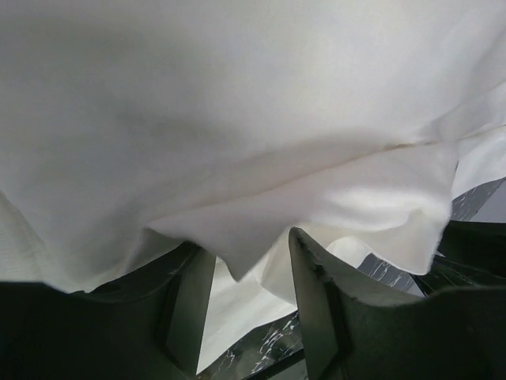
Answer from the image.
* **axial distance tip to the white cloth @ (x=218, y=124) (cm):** 0.6
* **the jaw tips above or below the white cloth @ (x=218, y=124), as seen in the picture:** below
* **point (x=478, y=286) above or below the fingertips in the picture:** below
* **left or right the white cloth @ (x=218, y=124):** left
